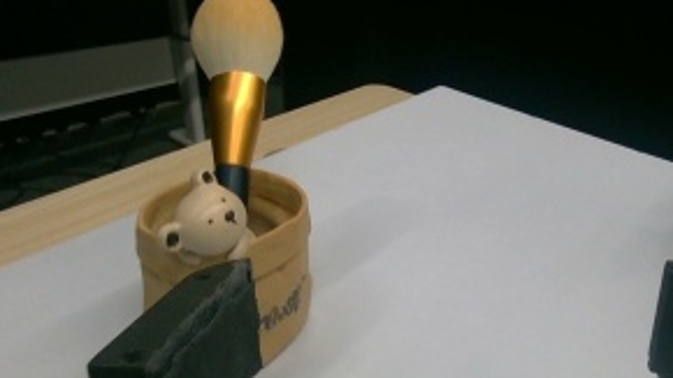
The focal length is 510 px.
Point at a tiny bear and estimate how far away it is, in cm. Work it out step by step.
Position in the image: (207, 230)
Edge pixels: (177, 204), (246, 246)
Span in the image = √((246 − 177)² + (246 − 204)²) = 81 px
True span ≈ 3.0 cm
Depth = focal length × true span / span in the image = 510 × 3.0 / 81 = 18.9 cm
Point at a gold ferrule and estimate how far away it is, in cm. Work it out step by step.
Position in the image: (237, 86)
Edge pixels: (237, 73), (237, 165)
Span in the image = 165 − 73 = 92 px
True span ≈ 4.6 cm
Depth = focal length × true span / span in the image = 510 × 4.6 / 92 = 25.5 cm
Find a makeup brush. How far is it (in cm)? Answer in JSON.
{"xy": [237, 35], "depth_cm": 24.4}
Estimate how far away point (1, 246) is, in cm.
33.7
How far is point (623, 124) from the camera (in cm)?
71.8
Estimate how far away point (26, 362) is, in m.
0.24
